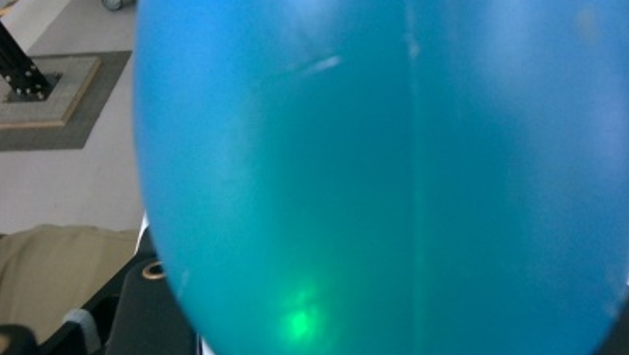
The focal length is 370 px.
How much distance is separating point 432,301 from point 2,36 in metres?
2.012

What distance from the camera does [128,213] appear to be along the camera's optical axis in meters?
1.191

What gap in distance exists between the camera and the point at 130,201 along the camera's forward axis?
1224 mm

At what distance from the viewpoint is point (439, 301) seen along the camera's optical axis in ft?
0.156

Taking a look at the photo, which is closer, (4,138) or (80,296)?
(80,296)

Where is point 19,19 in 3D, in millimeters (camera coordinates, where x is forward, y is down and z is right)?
(1972, -868, -1620)

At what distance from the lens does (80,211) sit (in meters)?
1.204

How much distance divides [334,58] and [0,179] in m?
1.707

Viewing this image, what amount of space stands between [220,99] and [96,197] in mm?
1400

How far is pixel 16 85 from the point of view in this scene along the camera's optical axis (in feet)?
5.266

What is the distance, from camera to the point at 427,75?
1.82 inches

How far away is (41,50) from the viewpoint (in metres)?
1.865

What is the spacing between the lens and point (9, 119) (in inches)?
59.62

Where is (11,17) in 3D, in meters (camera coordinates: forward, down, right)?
(1.927, -0.858, -1.628)

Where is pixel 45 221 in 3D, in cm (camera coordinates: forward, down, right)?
(118.1, 14.6, -88.9)

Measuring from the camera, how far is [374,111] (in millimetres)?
46

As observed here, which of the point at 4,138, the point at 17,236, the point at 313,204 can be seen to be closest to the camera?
the point at 313,204

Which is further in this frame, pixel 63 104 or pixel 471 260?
pixel 63 104

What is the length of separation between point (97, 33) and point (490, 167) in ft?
7.799

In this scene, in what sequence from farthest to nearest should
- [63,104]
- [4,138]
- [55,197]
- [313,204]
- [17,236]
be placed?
[63,104] → [4,138] → [55,197] → [17,236] → [313,204]

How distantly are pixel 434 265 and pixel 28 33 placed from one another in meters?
2.672

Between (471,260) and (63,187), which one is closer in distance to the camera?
(471,260)
